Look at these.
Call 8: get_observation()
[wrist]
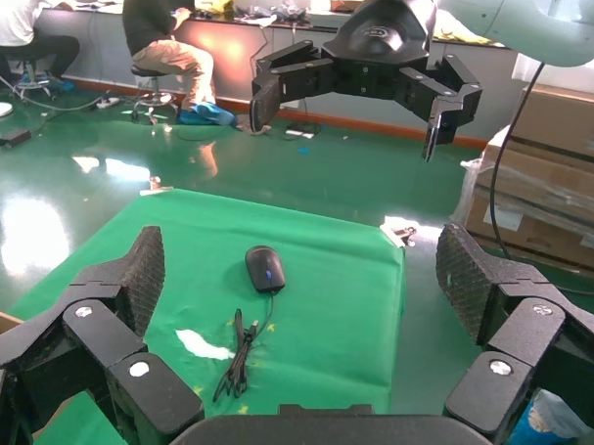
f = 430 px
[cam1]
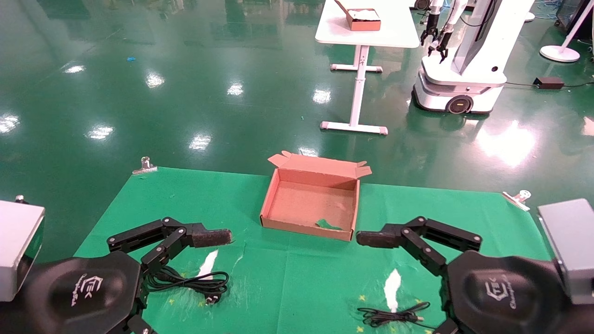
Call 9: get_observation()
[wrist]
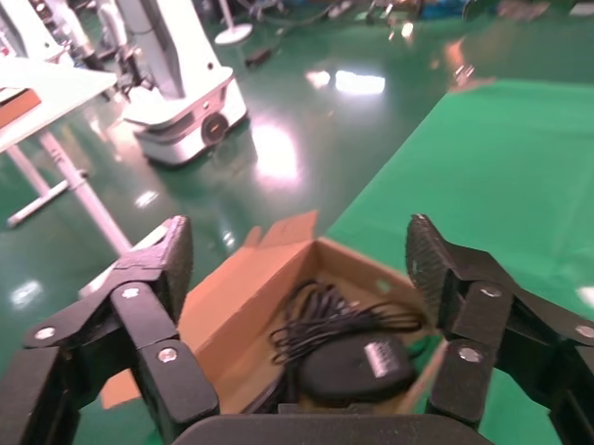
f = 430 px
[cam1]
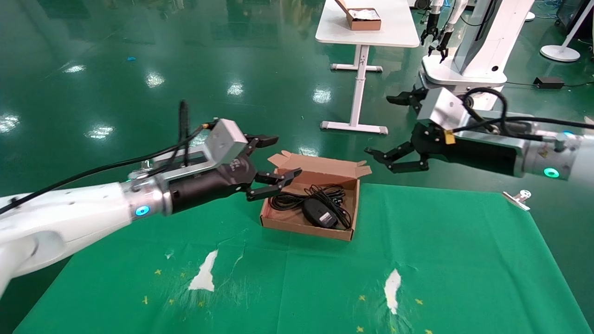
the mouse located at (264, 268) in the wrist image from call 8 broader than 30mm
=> Yes.
